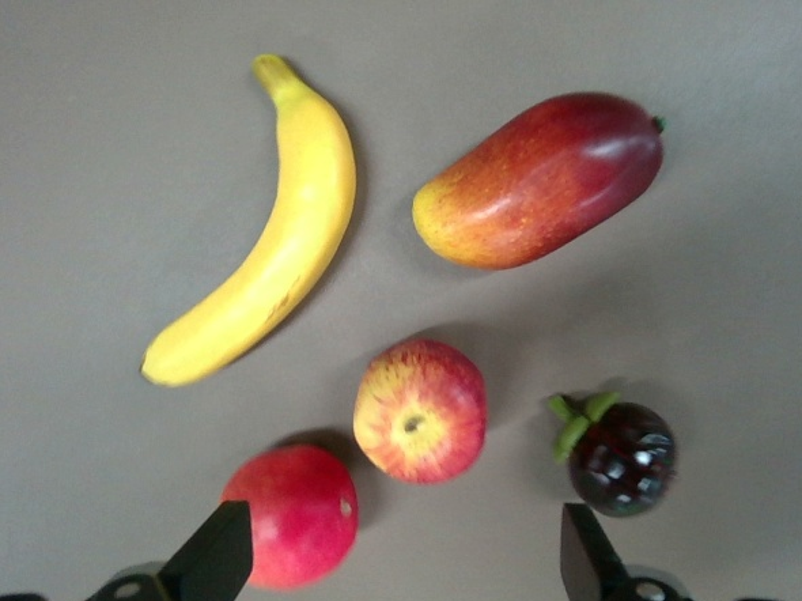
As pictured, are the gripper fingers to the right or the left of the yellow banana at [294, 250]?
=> Right
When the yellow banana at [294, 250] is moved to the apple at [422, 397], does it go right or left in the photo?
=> Right
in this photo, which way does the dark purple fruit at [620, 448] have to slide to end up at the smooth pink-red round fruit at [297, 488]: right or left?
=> Left
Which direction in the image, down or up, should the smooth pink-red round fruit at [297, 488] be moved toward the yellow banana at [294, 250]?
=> Up
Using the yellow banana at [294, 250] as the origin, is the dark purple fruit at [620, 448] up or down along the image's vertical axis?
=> Down
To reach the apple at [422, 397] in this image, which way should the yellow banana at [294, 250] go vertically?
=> Down
